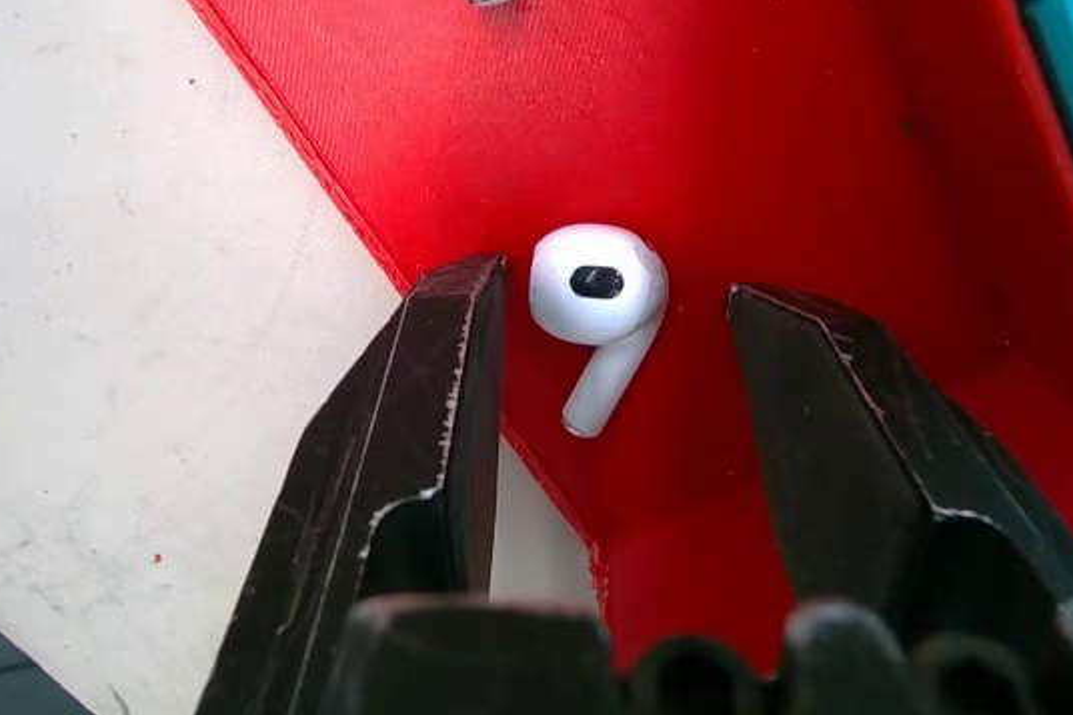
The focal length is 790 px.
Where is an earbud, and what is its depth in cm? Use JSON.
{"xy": [601, 285], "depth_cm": 9.7}
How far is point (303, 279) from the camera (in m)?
0.102
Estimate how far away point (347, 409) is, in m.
0.069
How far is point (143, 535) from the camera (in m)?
0.116
